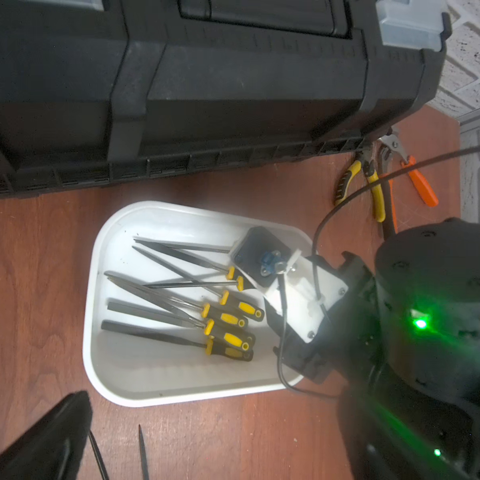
Query: how far forward must the claw go to be level with the white storage box at (141,372)
[a] 222 mm [b] 121 mm [c] 408 mm [d] 66 mm
Result: b
Query: How big is the sideways gap from the hand to the white storage box at (141,372), and which way?
[a] left by 74 mm [b] right by 74 mm
Result: a
